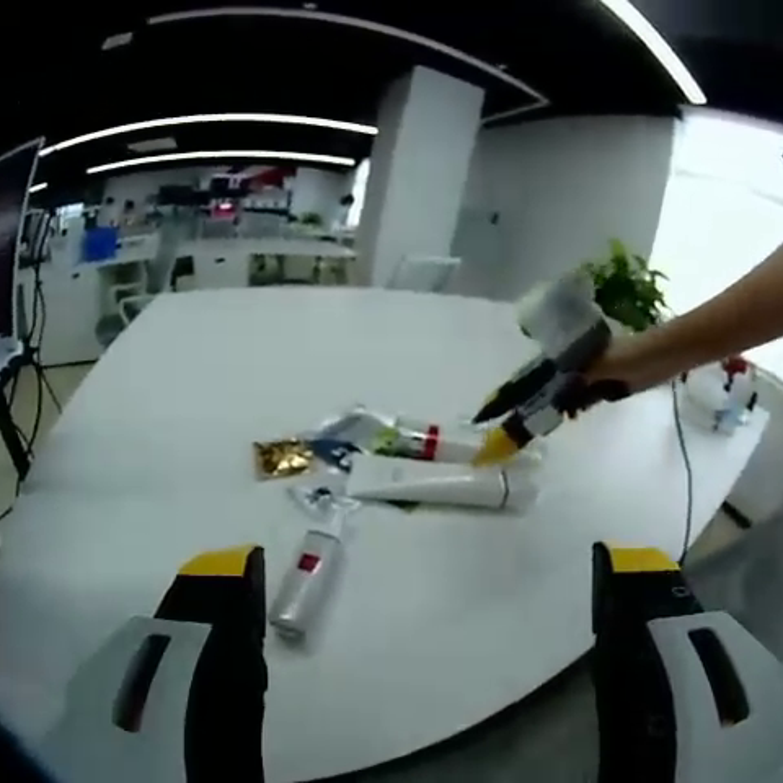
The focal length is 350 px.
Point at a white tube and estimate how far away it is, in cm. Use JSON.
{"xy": [379, 477], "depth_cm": 33.3}
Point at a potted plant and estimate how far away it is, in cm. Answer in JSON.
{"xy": [630, 297], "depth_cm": 88.7}
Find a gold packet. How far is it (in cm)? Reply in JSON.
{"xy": [284, 457], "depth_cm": 34.6}
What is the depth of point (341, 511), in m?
0.30
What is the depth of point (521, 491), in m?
0.33
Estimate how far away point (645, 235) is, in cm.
187.8
